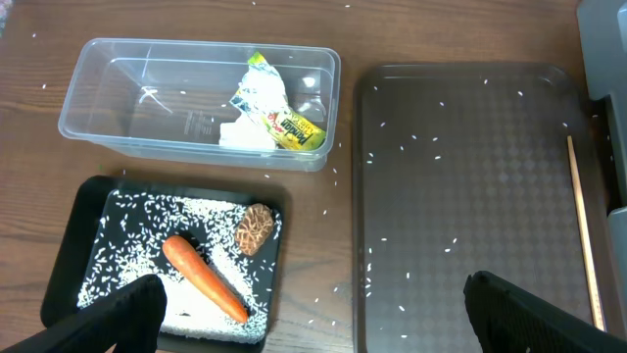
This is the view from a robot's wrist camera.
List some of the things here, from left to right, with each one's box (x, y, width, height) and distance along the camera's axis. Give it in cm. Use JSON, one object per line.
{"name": "small black tray", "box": [40, 176, 246, 177], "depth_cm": 39.9}
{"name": "clear plastic container", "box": [59, 38, 281, 134], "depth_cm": 46.8}
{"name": "orange carrot", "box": [163, 235, 85, 89], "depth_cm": 38.2}
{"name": "yellow snack wrapper", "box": [230, 52, 96, 99], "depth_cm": 40.1}
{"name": "large black tray", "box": [353, 63, 269, 290], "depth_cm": 41.0}
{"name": "wooden chopstick", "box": [567, 135, 38, 196], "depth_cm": 36.3}

